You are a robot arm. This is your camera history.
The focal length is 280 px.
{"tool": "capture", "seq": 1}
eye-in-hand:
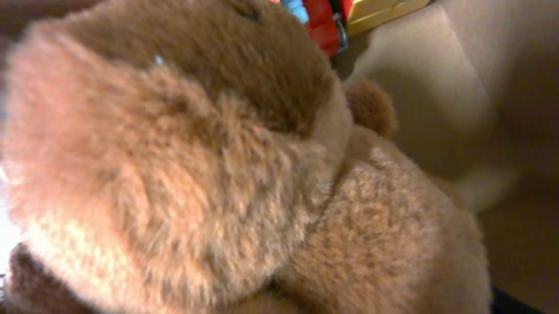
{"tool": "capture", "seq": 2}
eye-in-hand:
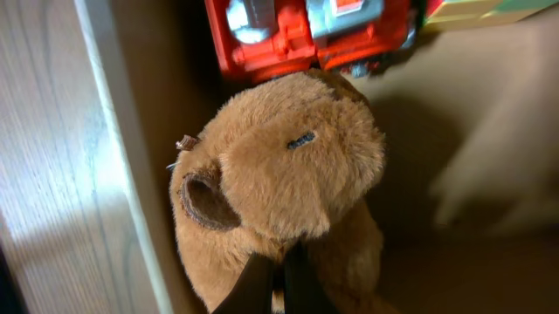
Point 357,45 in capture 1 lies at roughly 16.6cm from the camera.
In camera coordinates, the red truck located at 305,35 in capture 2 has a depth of 12.6cm.
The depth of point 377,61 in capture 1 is 16.6cm.
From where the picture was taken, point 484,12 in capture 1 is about 14.7cm away.
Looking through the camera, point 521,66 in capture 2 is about 15.6cm away.
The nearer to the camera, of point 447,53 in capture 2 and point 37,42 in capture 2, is point 447,53 in capture 2.
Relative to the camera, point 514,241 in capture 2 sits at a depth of 17.1cm.
